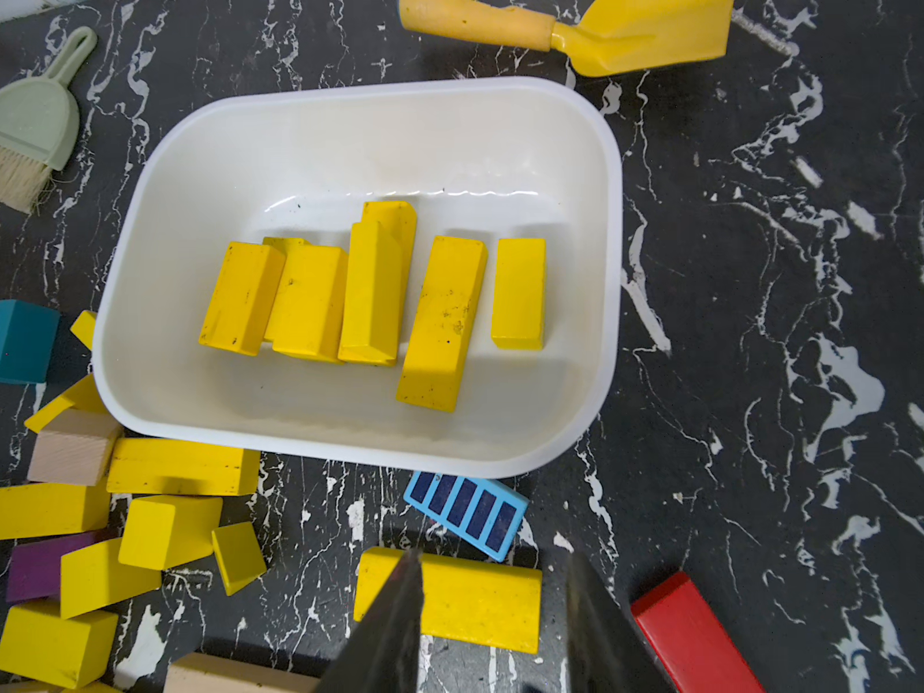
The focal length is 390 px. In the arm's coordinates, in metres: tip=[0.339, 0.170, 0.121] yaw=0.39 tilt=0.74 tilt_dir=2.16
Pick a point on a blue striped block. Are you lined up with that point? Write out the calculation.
Blue striped block: pixel (473, 506)
Where the gripper would land, going straight down: (534, 514)
Offset right in the image ≈ -0.029 m
Offset up in the image ≈ 0.004 m
Image right, in the arm's axes = (cos(yaw), sin(yaw)) = (cos(0.39), sin(0.39)) = (0.925, 0.380)
Image up, in the arm's axes = (-sin(yaw), cos(yaw)) = (-0.380, 0.925)
Move = offset right × image right + offset up × image up = -0.029 × (0.925, 0.380) + 0.004 × (-0.380, 0.925) = (-0.028, -0.007) m
Goal = tip + move = (0.339, 0.170) + (-0.028, -0.007) = (0.311, 0.163) m
Length of the move = √((-0.028)² + (-0.007)²) = 0.029 m
Lined up (within 0.02 m)? 0.029 ≥ 0.02, so no
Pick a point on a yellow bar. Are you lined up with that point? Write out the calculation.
Yellow bar: pixel (439, 338)
Where the gripper would land, going straight down: (534, 514)
Offset right in the image ≈ -0.048 m
Offset up in the image ≈ 0.083 m
Image right, in the arm's axes = (cos(yaw), sin(yaw)) = (cos(0.39), sin(0.39)) = (0.925, 0.380)
Image up, in the arm's axes = (-sin(yaw), cos(yaw)) = (-0.380, 0.925)
Move = offset right × image right + offset up × image up = -0.048 × (0.925, 0.380) + 0.083 × (-0.380, 0.925) = (-0.076, 0.059) m
Goal = tip + move = (0.339, 0.170) + (-0.076, 0.059) = (0.263, 0.229) m
Length of the move = √((-0.076)² + 0.059²) = 0.096 m
Lined up (within 0.02 m)? 0.096 ≥ 0.02, so no
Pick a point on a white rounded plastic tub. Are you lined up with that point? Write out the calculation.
White rounded plastic tub: pixel (496, 152)
Where the gripper would land, going straight down: (534, 514)
Offset right in the image ≈ -0.014 m
Offset up in the image ≈ 0.174 m
Image right, in the arm's axes = (cos(yaw), sin(yaw)) = (cos(0.39), sin(0.39)) = (0.925, 0.380)
Image up, in the arm's axes = (-sin(yaw), cos(yaw)) = (-0.380, 0.925)
Move = offset right × image right + offset up × image up = -0.014 × (0.925, 0.380) + 0.174 × (-0.380, 0.925) = (-0.079, 0.156) m
Goal = tip + move = (0.339, 0.170) + (-0.079, 0.156) = (0.260, 0.326) m
Length of the move = √((-0.079)² + 0.156²) = 0.175 m
Lined up (within 0.02 m)? 0.175 ≥ 0.02, so no
